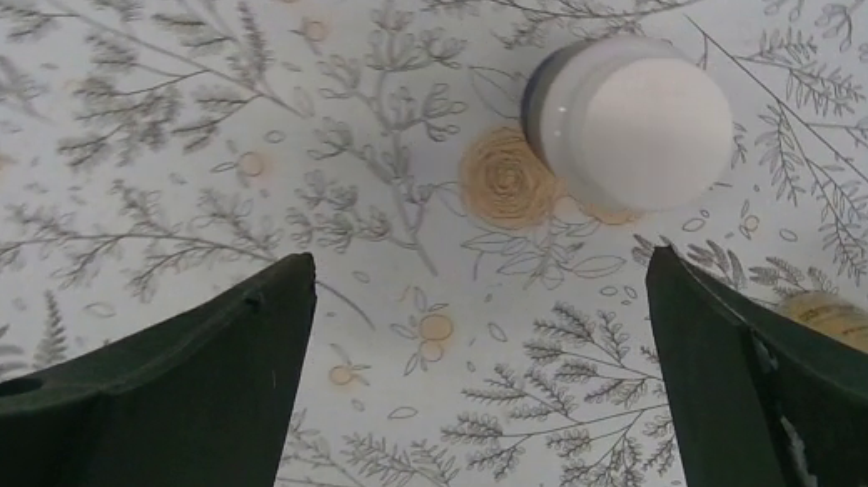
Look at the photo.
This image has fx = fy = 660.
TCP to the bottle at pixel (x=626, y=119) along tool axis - 3cm
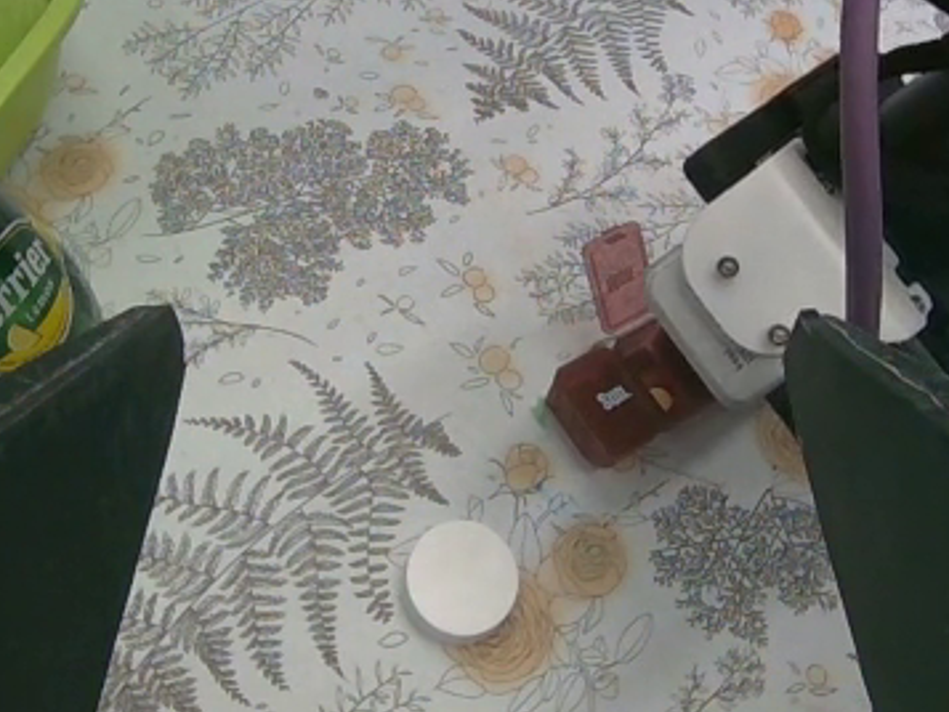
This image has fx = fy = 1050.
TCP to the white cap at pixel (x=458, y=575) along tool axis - 5cm
